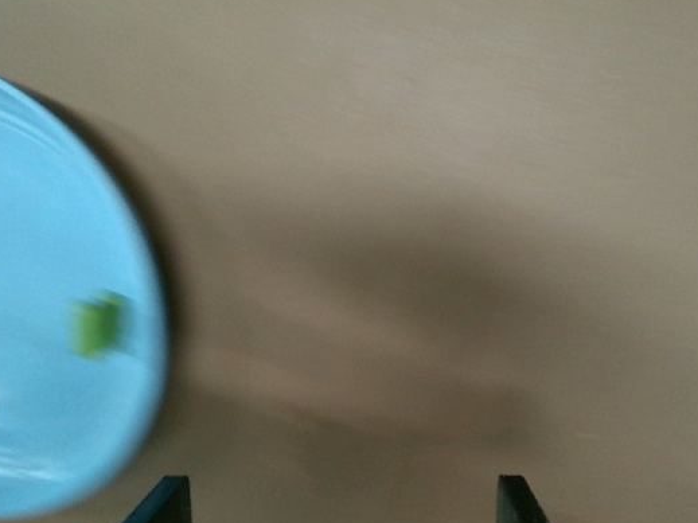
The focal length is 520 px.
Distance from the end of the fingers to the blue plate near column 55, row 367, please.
15.2 centimeters
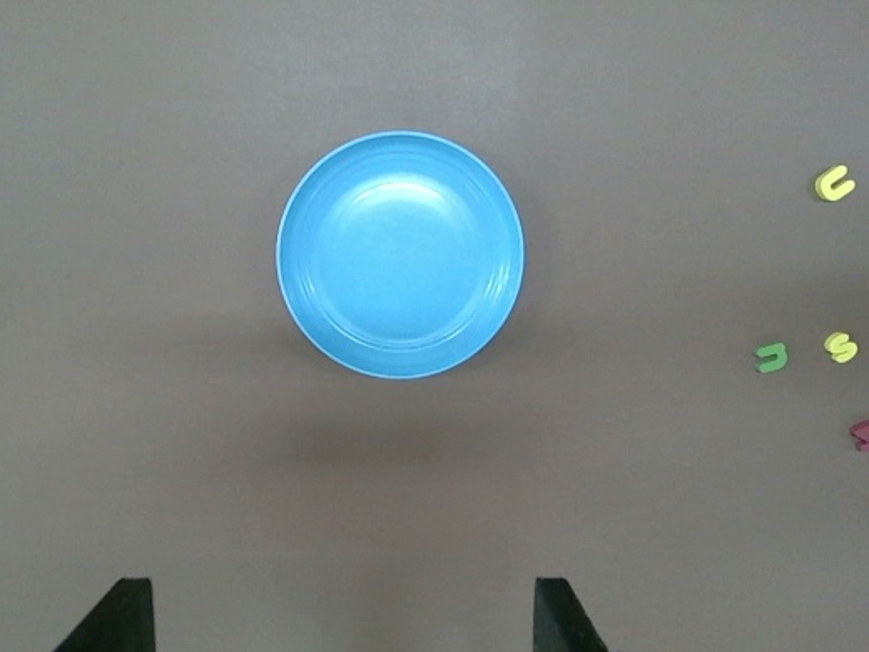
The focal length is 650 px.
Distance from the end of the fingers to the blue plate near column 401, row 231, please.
39.5 centimeters
